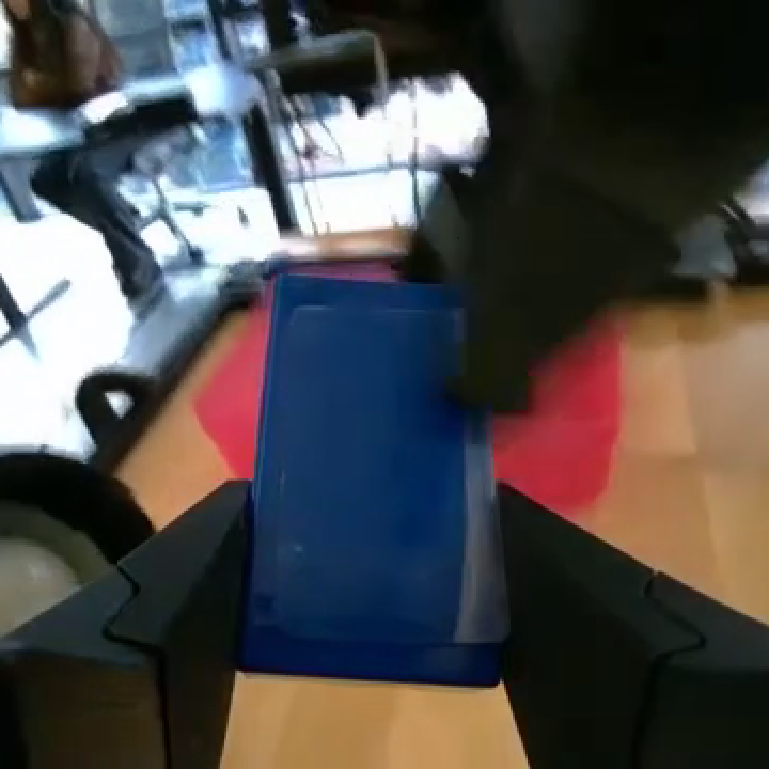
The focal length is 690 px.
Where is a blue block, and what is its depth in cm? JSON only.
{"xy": [368, 462], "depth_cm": 10.0}
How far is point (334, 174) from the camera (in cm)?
292.1
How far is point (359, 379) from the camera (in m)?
0.107
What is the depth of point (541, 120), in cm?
9.9
